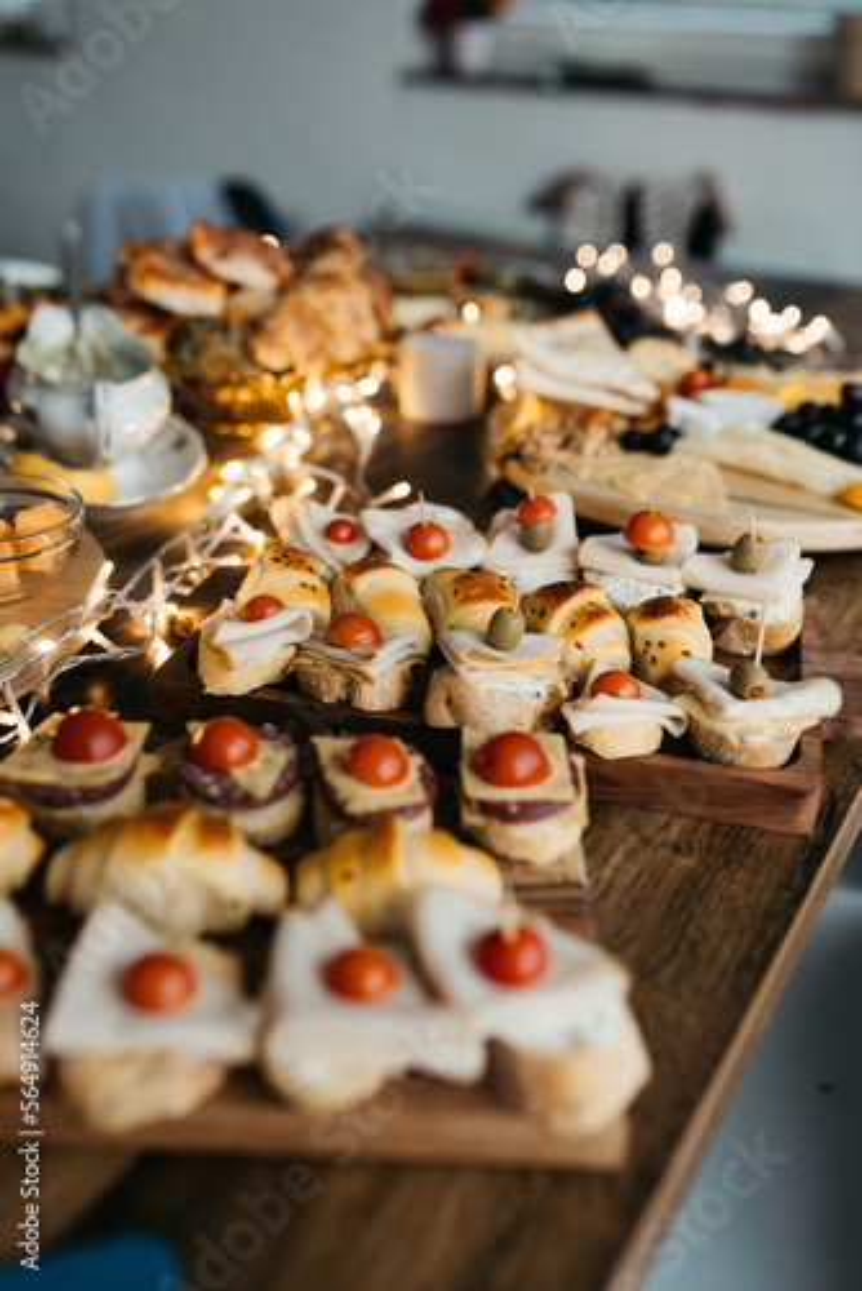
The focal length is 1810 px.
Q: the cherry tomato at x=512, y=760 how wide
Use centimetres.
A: about 2.8 cm
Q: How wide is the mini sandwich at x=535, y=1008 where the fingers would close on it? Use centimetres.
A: about 5.3 cm
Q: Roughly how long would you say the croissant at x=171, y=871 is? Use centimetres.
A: about 8.2 cm
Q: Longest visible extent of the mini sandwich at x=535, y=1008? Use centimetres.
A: about 9.4 cm
